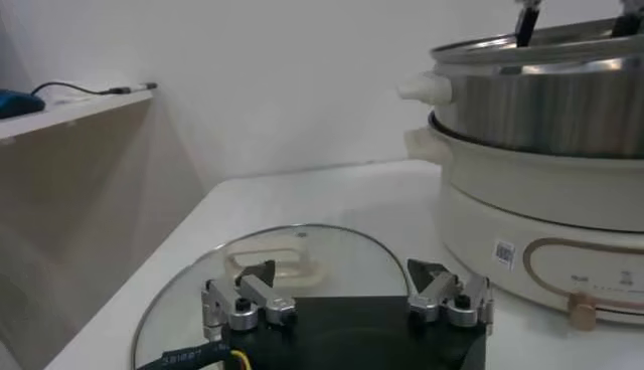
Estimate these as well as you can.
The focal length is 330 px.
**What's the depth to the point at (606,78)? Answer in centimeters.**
19.7 cm

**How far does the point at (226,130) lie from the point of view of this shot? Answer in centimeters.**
68.4 cm

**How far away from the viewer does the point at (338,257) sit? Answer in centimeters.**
40.2 cm

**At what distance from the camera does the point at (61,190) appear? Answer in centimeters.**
76.4 cm

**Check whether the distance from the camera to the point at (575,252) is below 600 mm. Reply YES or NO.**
YES

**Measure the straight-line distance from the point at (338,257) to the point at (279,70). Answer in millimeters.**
396 mm

